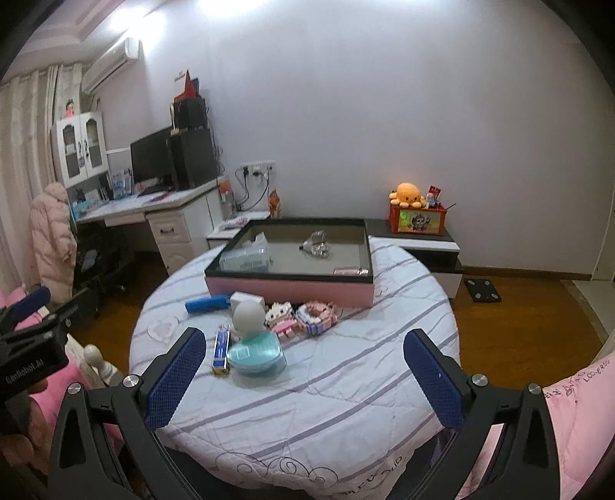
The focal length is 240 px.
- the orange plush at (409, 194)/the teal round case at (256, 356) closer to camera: teal round case
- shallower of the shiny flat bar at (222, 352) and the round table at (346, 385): round table
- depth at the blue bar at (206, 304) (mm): 368
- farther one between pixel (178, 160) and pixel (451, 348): pixel (178, 160)
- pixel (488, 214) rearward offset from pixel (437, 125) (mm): 177
